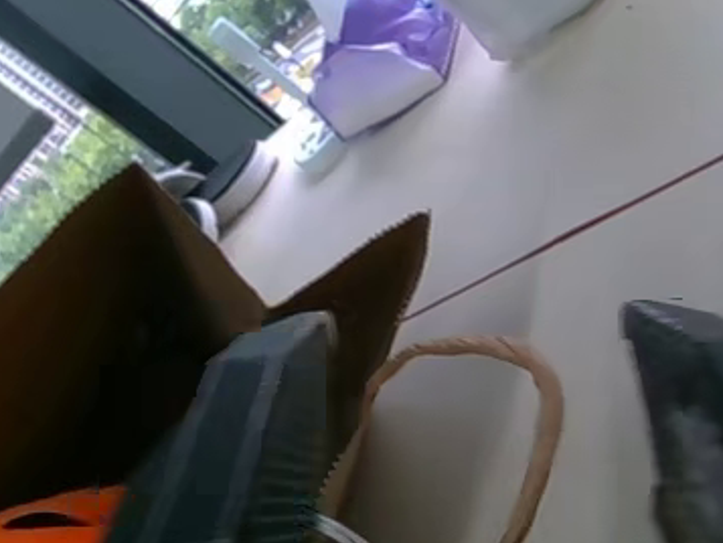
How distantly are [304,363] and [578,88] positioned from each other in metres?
0.32

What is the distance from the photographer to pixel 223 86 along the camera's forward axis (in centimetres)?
123.2

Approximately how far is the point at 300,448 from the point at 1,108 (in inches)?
43.76

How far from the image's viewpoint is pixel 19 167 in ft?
3.71

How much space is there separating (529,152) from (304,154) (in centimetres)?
29.3

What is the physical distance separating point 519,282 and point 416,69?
0.837 ft

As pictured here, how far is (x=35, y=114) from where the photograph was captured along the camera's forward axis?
1068mm

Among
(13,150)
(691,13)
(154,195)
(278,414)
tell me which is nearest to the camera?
(278,414)

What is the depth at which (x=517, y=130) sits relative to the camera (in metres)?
0.40

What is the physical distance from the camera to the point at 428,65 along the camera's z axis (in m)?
0.53

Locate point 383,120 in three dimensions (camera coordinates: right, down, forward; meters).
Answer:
(0.016, -0.108, 0.581)

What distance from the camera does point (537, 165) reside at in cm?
36.5

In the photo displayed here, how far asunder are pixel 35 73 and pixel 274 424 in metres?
1.13

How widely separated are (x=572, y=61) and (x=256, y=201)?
1.274 ft

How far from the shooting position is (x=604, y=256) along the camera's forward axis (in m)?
0.28

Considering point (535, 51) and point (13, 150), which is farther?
point (13, 150)

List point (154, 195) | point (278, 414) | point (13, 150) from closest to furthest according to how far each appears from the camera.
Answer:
point (278, 414) → point (154, 195) → point (13, 150)

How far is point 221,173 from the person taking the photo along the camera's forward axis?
2.573ft

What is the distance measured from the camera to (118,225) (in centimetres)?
24.3

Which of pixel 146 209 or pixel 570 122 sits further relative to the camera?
pixel 570 122

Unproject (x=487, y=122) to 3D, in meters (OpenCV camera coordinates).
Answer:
(0.069, -0.082, 0.441)

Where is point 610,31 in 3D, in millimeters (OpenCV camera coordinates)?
(121, -117, 385)

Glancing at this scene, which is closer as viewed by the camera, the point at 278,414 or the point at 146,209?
the point at 278,414
